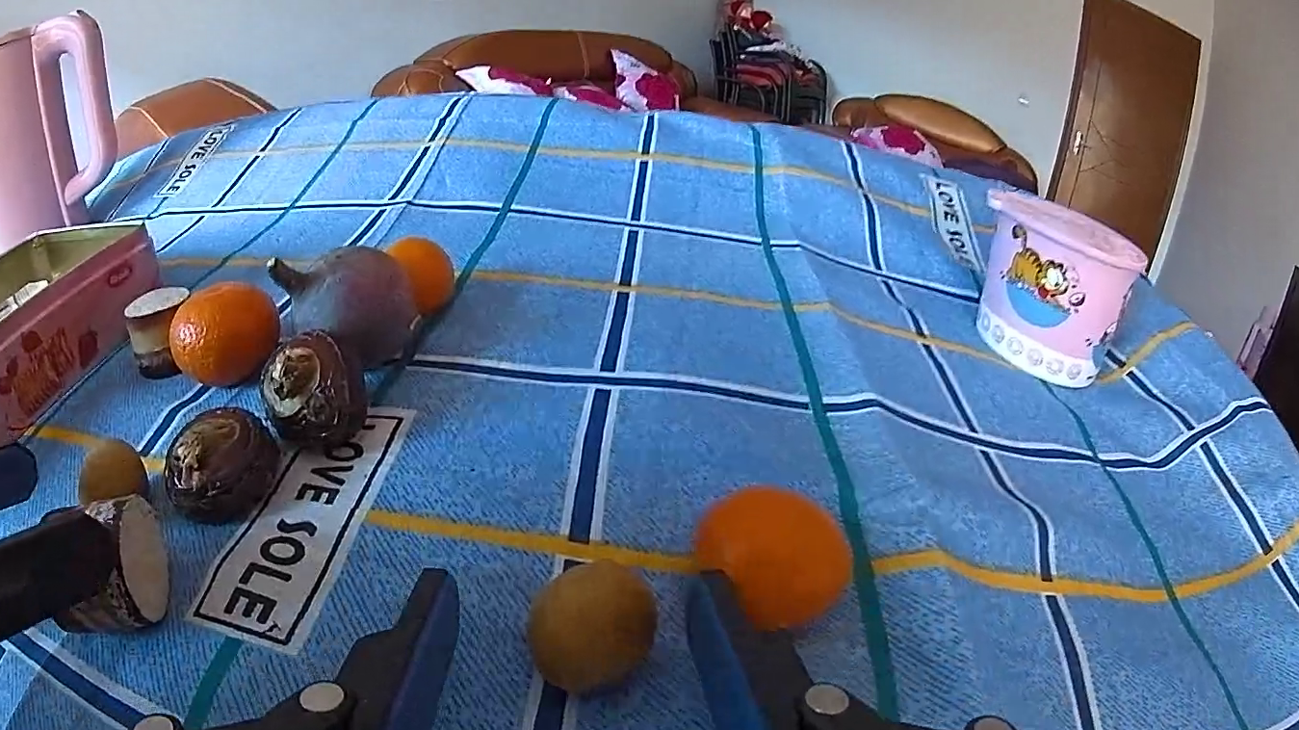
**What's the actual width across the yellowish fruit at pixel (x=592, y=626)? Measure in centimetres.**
2.8 centimetres

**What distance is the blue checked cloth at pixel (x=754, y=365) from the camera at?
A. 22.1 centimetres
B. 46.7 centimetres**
A. 22.1 centimetres

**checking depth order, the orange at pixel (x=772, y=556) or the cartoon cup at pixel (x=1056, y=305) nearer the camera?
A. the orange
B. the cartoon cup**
A. the orange

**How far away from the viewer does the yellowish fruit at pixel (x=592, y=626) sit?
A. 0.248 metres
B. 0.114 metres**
B. 0.114 metres

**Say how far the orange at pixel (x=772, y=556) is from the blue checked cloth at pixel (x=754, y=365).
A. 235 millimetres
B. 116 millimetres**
B. 116 millimetres

